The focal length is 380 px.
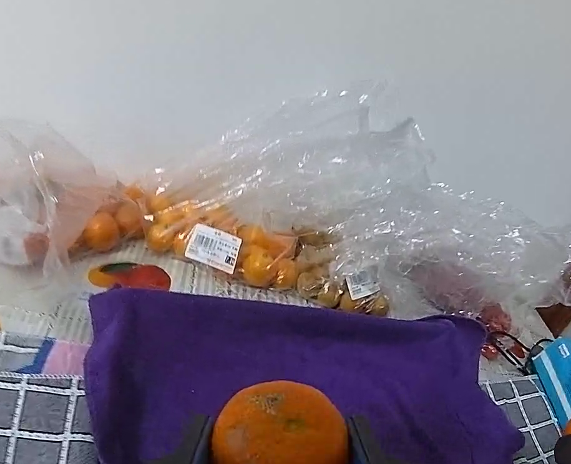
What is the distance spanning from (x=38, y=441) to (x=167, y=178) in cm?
28.3

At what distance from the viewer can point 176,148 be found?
0.425 meters

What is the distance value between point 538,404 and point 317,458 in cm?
41.9

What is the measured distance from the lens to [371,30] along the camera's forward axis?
0.384 m

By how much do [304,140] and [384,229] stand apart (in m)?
0.124

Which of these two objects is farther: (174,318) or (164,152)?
(164,152)

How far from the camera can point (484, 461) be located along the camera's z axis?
26.2 centimetres

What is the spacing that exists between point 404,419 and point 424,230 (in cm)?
19.4

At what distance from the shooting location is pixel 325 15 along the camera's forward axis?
372 millimetres

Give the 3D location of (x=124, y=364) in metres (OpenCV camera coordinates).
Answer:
(-0.115, 0.089, 0.242)

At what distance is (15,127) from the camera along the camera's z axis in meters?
0.232

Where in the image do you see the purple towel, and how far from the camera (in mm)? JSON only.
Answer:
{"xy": [285, 360], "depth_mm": 318}

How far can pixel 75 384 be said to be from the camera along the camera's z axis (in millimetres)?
237

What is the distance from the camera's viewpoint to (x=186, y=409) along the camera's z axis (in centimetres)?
25.0

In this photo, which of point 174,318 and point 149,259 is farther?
point 149,259

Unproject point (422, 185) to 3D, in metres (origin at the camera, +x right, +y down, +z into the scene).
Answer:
(0.141, -0.054, 0.384)

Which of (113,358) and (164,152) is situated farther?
(164,152)

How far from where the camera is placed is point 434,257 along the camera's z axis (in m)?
0.384
